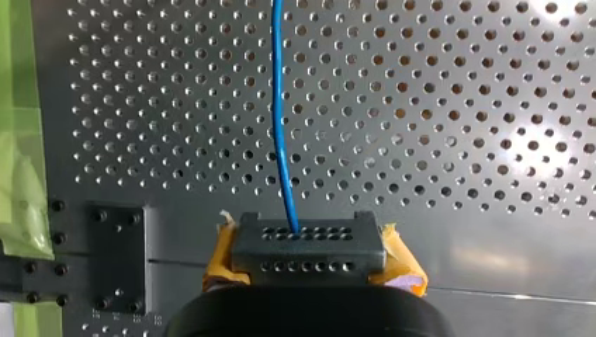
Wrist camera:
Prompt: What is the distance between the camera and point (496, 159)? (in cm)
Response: 32.4 cm.

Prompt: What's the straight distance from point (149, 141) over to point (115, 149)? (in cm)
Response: 3.1 cm.

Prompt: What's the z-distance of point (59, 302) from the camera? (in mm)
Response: 390 mm.

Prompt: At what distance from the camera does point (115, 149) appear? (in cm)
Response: 36.1 cm.

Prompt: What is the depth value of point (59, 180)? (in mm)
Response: 372 mm.

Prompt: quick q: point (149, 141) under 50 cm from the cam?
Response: Yes.

